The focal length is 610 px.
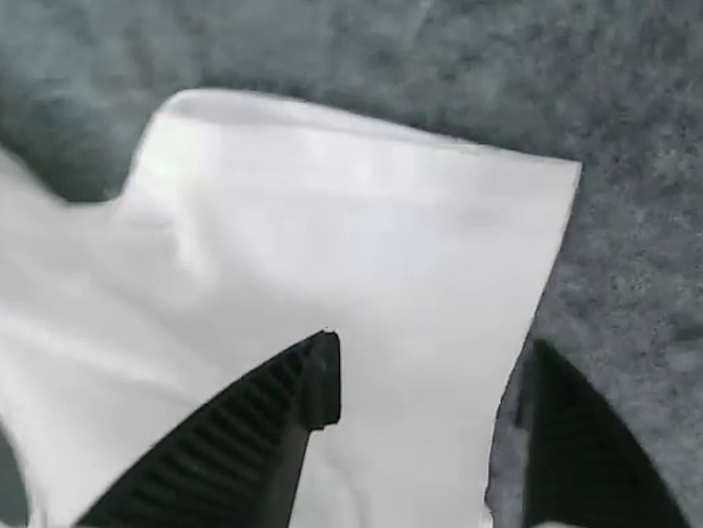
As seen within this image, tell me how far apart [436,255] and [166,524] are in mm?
104

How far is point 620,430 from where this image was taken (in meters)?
0.099

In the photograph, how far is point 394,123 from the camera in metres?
0.151

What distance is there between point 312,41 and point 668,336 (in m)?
0.124

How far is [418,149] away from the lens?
15.4 centimetres

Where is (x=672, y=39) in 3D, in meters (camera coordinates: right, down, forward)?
(0.070, -0.049, 0.132)

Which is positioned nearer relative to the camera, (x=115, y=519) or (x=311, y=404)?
(x=115, y=519)

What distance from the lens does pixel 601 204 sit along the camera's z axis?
15.3 centimetres

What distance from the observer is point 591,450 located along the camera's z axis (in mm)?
95

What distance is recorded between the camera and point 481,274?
16.8 centimetres

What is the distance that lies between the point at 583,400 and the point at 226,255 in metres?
0.107

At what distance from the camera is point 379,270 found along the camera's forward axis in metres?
0.173

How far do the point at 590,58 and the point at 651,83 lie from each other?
0.049 ft

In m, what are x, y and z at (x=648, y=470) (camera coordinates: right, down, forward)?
(0.043, 0.030, 0.090)

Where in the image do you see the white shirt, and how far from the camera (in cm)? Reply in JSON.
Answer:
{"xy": [343, 226], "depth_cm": 16.9}

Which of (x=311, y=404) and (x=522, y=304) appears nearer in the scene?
(x=311, y=404)

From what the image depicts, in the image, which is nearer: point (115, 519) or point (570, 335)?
point (115, 519)

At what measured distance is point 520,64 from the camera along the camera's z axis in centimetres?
13.8
